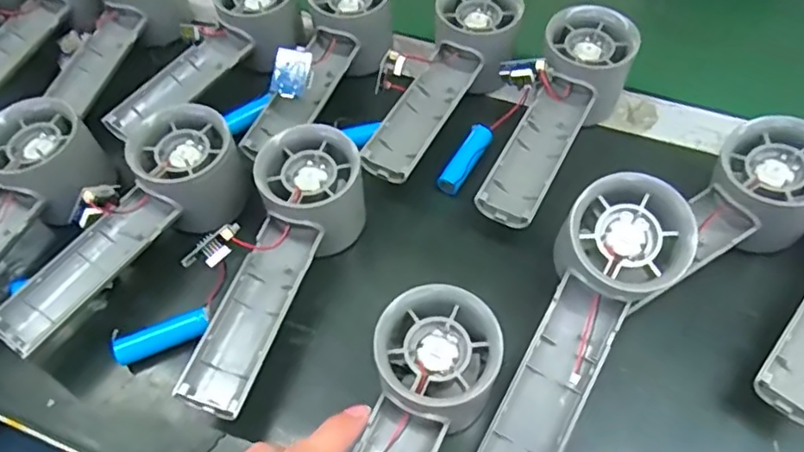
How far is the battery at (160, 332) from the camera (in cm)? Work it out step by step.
Endpoints: (112, 354), (209, 319)
Physical size: about 5.6 cm
Size in the image = sqrt((209 - 112)^2 + (354 - 319)^2) = 103 px
Focal length: about 600 px
Distance from the camera = focal length * physical size / size in the image = 600 * 5.6 / 103 = 32.6 cm
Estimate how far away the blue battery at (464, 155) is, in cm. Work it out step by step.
Endpoints: (486, 126), (443, 191)
Physical size: about 5.1 cm
Size in the image = sqrt((486 - 443)^2 + (191 - 126)^2) = 78 px
Distance from the camera = focal length * physical size / size in the image = 600 * 5.1 / 78 = 39.2 cm
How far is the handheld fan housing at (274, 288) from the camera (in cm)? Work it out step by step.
Endpoints: (332, 126), (229, 419)
Physical size: about 16.7 cm
Size in the image = sqrt((332 - 229)^2 + (419 - 126)^2) = 311 px
Distance from the camera = focal length * physical size / size in the image = 600 * 16.7 / 311 = 32.2 cm
